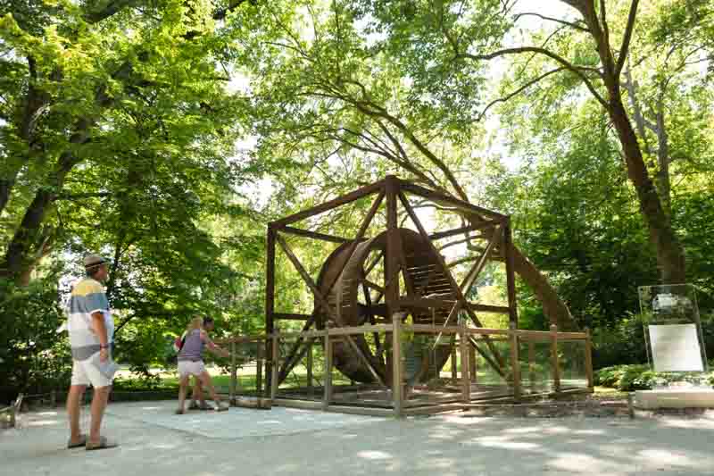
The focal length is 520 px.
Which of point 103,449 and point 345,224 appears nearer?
point 103,449

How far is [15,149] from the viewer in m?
10.2

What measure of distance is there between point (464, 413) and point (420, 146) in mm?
10184

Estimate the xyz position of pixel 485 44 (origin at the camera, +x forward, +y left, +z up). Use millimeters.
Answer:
(13672, -3378, 5072)

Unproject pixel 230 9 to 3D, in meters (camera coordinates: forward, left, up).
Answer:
(15.57, 3.77, 6.81)

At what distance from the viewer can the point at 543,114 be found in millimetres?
17203

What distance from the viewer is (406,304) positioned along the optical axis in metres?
9.52

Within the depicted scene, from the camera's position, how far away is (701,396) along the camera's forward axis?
6.87m

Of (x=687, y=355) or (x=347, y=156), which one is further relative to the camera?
(x=347, y=156)

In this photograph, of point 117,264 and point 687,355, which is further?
point 117,264

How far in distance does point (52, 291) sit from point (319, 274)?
5533 millimetres

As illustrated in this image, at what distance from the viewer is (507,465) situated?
12.5ft

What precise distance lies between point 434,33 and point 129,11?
8062 millimetres

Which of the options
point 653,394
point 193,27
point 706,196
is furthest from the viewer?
point 706,196

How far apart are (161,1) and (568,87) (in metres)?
11.8

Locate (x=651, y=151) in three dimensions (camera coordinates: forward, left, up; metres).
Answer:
(22.08, -12.44, 3.66)

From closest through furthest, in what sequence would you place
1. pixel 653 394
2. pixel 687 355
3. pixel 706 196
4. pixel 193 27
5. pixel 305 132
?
pixel 653 394
pixel 687 355
pixel 193 27
pixel 305 132
pixel 706 196

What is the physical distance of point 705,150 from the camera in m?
19.9

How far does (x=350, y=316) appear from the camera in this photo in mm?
10797

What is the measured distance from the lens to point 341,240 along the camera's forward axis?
1354 cm

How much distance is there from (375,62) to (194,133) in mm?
7730

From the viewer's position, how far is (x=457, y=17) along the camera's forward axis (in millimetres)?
12617

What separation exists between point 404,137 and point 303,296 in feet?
35.4
